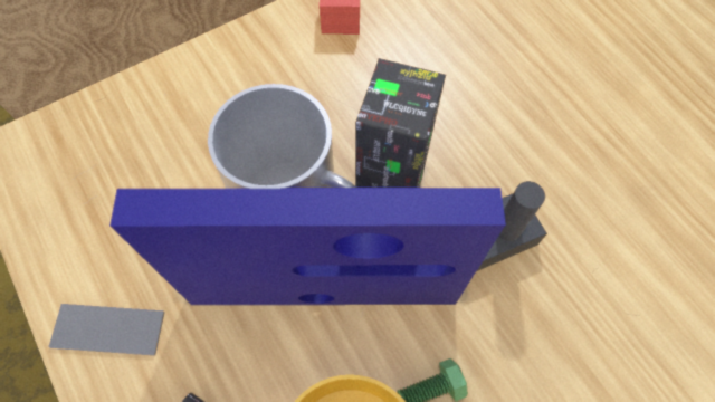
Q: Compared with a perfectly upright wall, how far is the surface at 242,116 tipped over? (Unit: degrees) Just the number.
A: 0
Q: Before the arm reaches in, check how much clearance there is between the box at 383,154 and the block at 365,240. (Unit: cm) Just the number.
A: 3.7
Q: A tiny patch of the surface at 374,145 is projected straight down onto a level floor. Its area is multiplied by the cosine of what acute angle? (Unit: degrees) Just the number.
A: 90
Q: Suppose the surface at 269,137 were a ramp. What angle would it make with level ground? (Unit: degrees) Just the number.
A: 90
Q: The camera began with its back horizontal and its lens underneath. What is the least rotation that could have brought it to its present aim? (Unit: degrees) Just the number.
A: 25
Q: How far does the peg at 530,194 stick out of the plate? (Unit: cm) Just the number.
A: 6.3
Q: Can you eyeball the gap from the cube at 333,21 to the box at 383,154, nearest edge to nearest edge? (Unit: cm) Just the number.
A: 15.0
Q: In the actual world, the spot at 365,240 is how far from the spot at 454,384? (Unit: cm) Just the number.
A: 13.0
